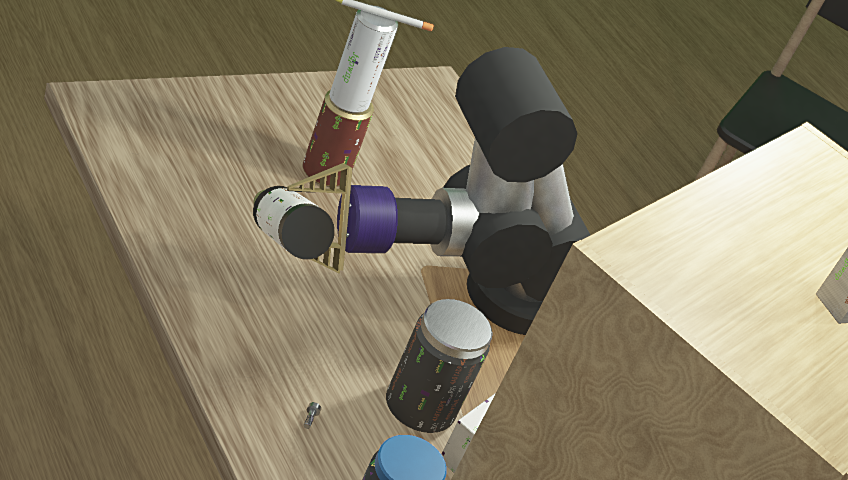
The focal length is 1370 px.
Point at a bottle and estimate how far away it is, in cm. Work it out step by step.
Pixel: (293, 222)
Edge pixels: (278, 242), (306, 199)
Span in pixels = √((306 − 278)² + (242 − 199)²) = 51 px
Physical span ≈ 5.5 cm
Depth = focal length × physical span / span in pixels = 1370 × 5.5 / 51 = 147.7 cm
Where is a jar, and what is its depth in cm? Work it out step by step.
Pixel: (439, 365)
Edge pixels: (408, 426), (468, 305)
Span in pixels = √((468 − 408)² + (426 − 305)²) = 135 px
Physical span ≈ 15.5 cm
Depth = focal length × physical span / span in pixels = 1370 × 15.5 / 135 = 157.3 cm
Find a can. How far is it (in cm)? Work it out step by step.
Pixel: (335, 139)
Edge pixels: (313, 130), (360, 146)
Span in pixels = √((360 − 313)² + (146 − 130)²) = 50 px
Physical span ≈ 6.5 cm
Depth = focal length × physical span / span in pixels = 1370 × 6.5 / 50 = 178.1 cm
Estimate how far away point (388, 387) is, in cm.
155.7
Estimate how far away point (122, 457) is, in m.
2.567
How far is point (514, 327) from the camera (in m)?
1.706
